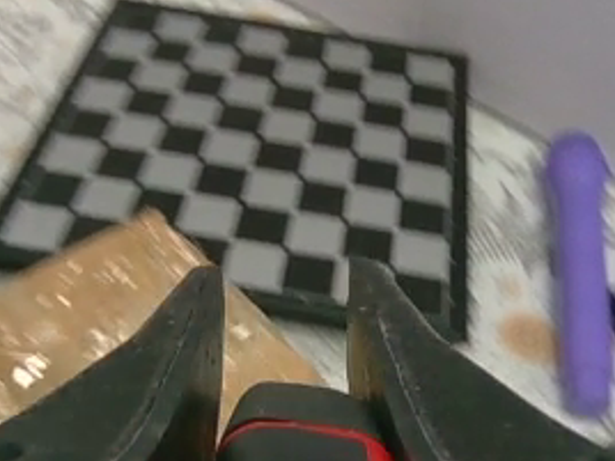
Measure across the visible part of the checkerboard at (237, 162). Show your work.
Real size ≈ 31.0 cm
Edges: (45, 130), (468, 202)
Size in the image = √((468 - 45)² + (202 - 130)²) = 429 px
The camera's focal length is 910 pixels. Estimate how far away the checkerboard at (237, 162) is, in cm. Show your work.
Depth = focal length × real size / size in the image = 910 × 31.0 / 429 = 65.8 cm
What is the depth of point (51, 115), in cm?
66.8
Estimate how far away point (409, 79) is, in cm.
75.0
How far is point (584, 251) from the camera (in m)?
0.604
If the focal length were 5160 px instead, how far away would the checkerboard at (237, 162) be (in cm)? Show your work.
Depth = focal length × real size / size in the image = 5160 × 31.0 / 429 = 372.9 cm
